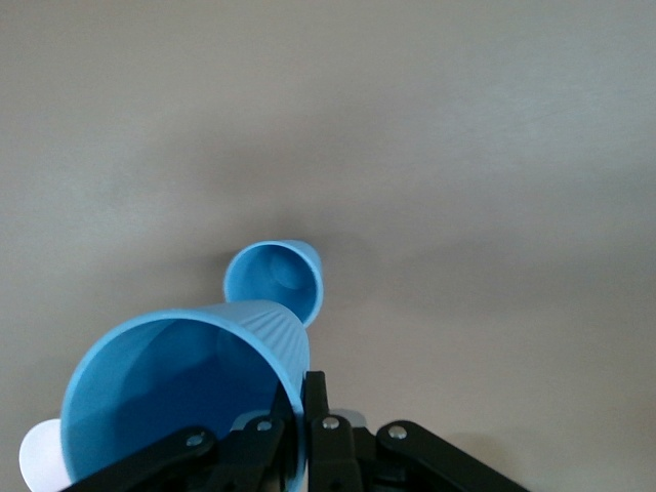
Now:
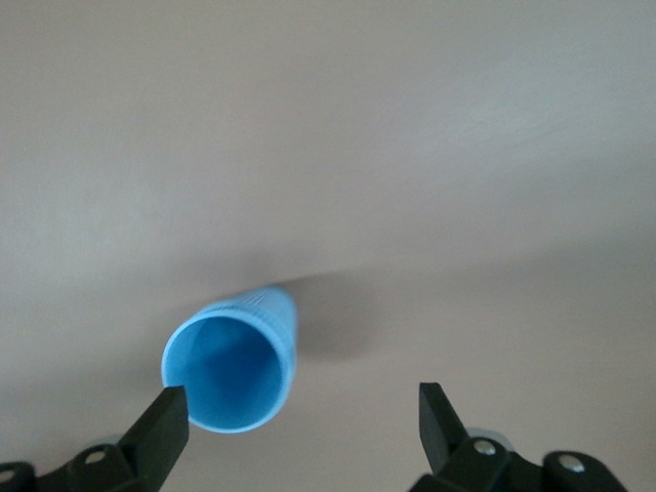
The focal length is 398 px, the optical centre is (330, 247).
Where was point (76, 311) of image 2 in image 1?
[129, 248]
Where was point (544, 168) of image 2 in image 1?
[555, 139]
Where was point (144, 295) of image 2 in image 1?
[189, 237]
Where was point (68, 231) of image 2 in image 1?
[125, 176]
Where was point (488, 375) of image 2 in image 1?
[491, 325]
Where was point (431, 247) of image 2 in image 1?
[447, 206]
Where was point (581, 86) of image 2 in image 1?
[595, 64]
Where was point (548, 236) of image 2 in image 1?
[555, 201]
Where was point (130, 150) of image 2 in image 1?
[184, 106]
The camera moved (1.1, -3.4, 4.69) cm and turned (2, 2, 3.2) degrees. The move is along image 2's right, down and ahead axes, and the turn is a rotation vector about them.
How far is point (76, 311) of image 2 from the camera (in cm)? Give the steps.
Same point in image 1: (129, 248)
Lens distortion: small
With the camera's turn undone = (129, 248) rotated by (-2, -2, -3.2) degrees = (112, 274)
Parallax in y = 274 − 311 = -37 px
Pixels from centre = 274 − 247 = 27 px
Depth = (focal length × move down − pixels from centre × move ahead) / parallax = (398 × (-3.4) − 27 × 4.69) / (-37) = (-1353.2 − 126.63) / (-37) = -1479.83 / (-37) = 40.0 cm
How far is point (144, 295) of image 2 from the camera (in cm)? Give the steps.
Same point in image 1: (189, 237)
Lens distortion: small
With the camera's turn undone = (189, 237) rotated by (-2, -2, -3.2) degrees = (173, 259)
Parallax in y = 259 − 295 = -36 px
Pixels from centre = 259 − 247 = 12 px
Depth = (focal length × move down − pixels from centre × move ahead) / parallax = (398 × (-3.4) − 12 × 4.69) / (-36) = (-1353.2 − 56.28) / (-36) = -1409.48 / (-36) = 39.2 cm
